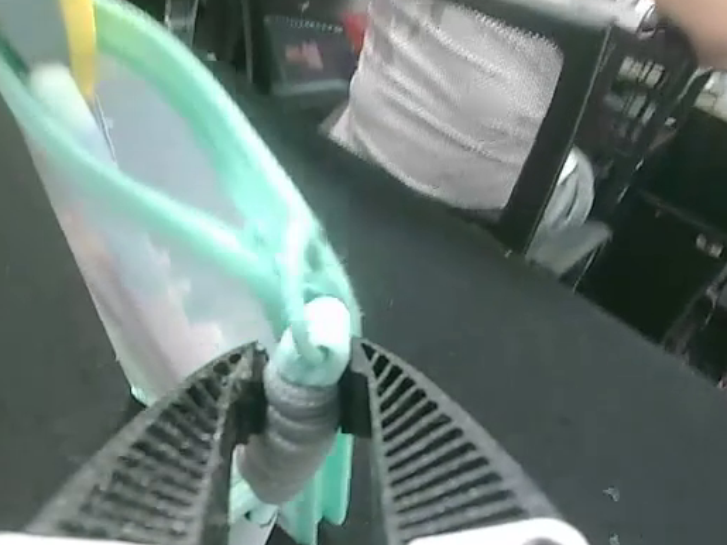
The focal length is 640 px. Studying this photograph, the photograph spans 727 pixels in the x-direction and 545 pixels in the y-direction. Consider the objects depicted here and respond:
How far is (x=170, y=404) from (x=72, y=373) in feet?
0.775

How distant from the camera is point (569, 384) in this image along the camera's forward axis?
1.362ft

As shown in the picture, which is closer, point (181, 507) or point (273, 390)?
point (181, 507)

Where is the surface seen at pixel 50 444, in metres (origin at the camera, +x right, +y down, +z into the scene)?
(-0.138, 0.075, 0.282)

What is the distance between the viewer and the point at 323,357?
122 millimetres

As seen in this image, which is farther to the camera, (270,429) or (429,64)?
(429,64)

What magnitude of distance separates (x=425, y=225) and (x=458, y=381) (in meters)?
0.160

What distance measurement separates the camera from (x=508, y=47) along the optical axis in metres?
0.606

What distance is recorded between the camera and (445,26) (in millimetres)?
626

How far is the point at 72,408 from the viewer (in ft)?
0.978

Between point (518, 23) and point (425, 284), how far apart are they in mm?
252

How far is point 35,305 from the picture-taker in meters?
0.336

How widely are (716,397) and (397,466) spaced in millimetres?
427

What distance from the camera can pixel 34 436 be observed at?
283 mm

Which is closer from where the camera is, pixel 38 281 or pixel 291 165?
pixel 38 281

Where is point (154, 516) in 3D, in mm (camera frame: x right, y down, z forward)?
(-26, 31, 82)

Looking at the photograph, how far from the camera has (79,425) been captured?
292mm
